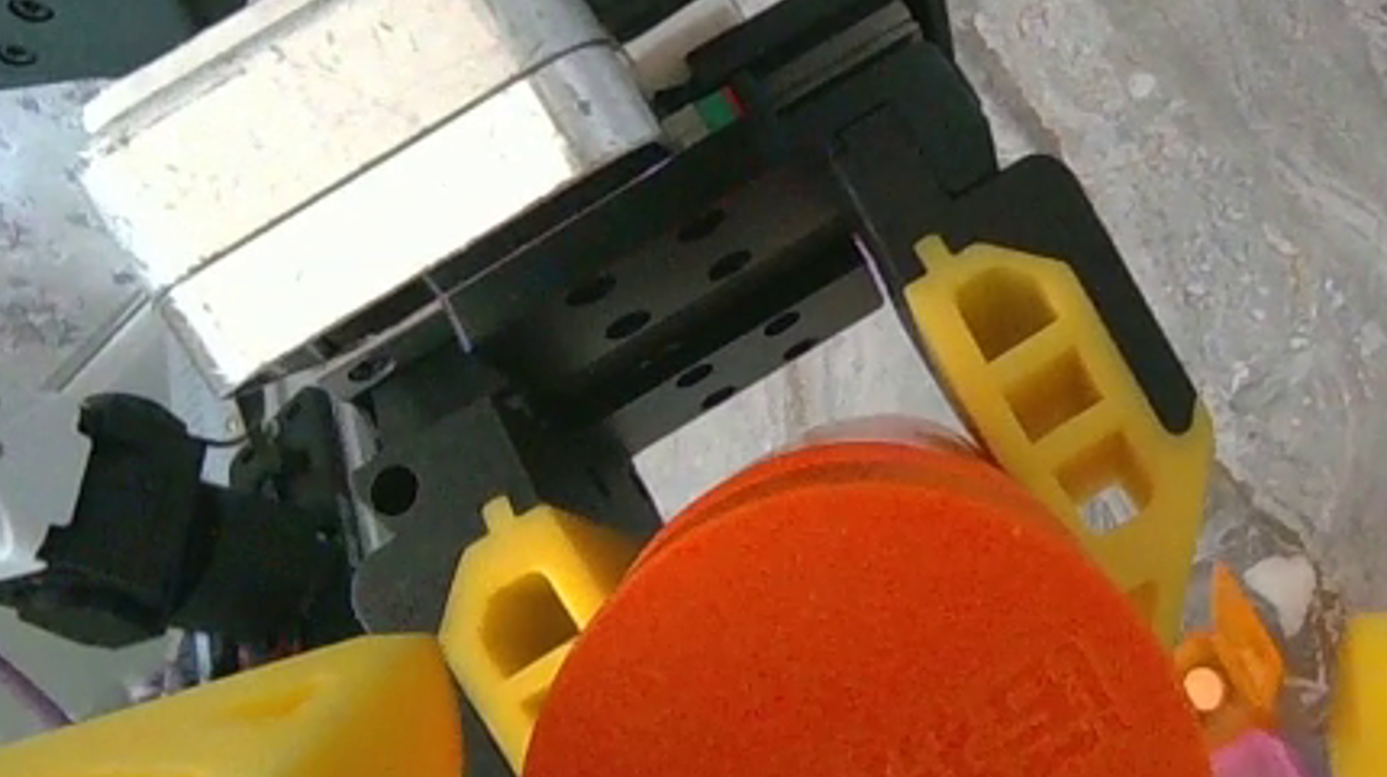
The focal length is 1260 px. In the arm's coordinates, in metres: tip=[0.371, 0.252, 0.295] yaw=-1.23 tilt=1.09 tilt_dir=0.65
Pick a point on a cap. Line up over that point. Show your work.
Cap: pixel (875, 739)
Going straight down, the gripper lands at: (892, 684)
Gap right in the picture ≈ 0.001 m
Gap up in the picture ≈ -0.004 m
Picture right, in the arm's axes = (cos(yaw), sin(yaw)) = (cos(-1.23), sin(-1.23)) = (0.334, -0.942)
Picture up, in the arm's axes = (-sin(yaw), cos(yaw)) = (0.942, 0.334)
Move = gap right × picture right + gap up × picture up = 0.001 × (0.334, -0.942) + (-0.004) × (0.942, 0.334) = (-0.003, -0.002) m
Target = tip + move = (0.371, 0.252) + (-0.003, -0.002) = (0.368, 0.250) m
Distance to move = √((-0.003)² + (-0.002)²) = 0.004 m
Lined up already (within 0.02 m)? 0.004 < 0.02, so yes
